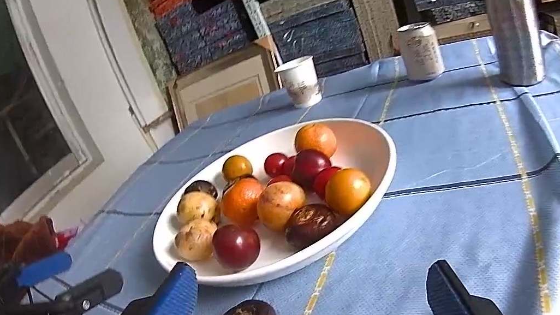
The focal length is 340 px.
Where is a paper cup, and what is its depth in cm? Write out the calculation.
Position in the image: (297, 75)
Edges: (285, 88), (317, 78)
Size in the image = sqrt((317 - 285)**2 + (88 - 78)**2) = 34 px
Real size ~ 6.1 cm
Distance from the camera = focal length * real size / size in the image = 340 * 6.1 / 34 = 61.0 cm
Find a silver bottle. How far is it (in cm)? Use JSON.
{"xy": [512, 16], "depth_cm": 34.3}
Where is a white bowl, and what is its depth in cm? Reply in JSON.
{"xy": [367, 149], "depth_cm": 34.5}
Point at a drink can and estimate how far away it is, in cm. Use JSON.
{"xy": [415, 41], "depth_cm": 48.2}
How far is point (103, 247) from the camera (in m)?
0.428
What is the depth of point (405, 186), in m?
0.302
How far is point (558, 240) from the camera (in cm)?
17.5
